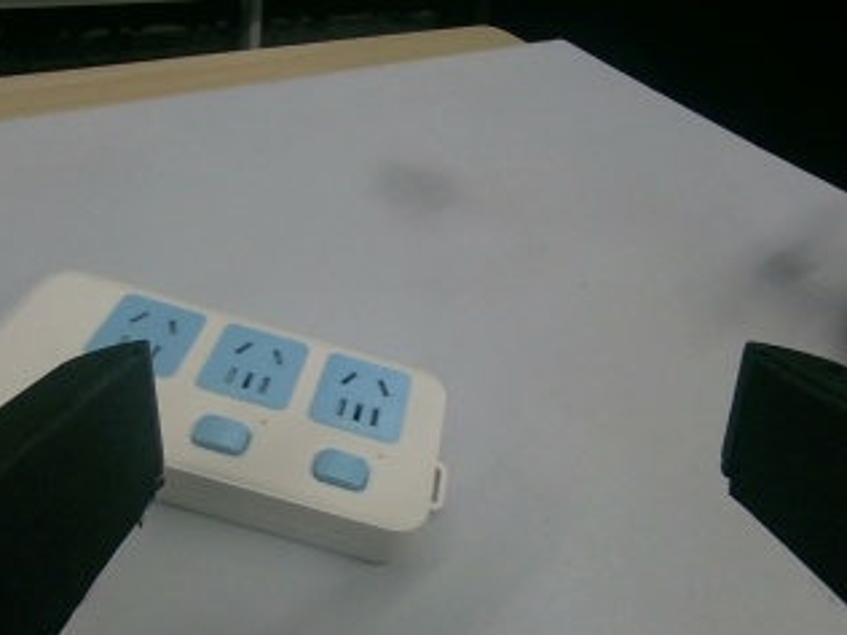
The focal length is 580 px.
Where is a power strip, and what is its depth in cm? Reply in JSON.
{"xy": [304, 421], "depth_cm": 20.5}
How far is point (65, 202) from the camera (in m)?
0.301
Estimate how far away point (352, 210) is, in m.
0.348
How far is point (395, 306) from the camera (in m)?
0.298
